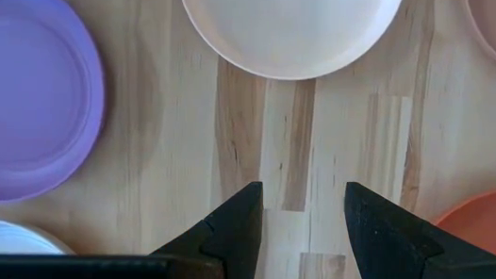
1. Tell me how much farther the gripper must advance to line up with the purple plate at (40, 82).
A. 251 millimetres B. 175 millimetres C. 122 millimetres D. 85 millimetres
B.
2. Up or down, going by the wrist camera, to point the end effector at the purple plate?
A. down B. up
B.
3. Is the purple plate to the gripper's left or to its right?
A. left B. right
A.
